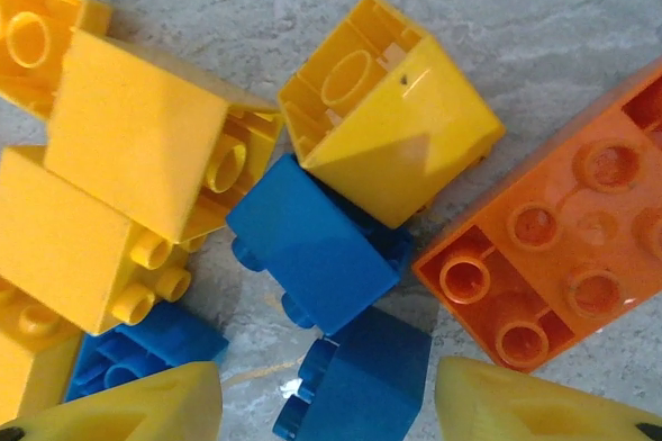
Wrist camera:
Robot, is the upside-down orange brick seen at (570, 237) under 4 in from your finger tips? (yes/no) yes
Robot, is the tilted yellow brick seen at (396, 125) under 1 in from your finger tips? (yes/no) no
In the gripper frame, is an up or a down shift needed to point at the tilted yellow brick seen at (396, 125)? up
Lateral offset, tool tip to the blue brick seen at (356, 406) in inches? 0.2 in to the right
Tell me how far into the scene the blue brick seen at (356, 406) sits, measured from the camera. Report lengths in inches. about 3.5 in
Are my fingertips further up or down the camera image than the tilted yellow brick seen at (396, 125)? down
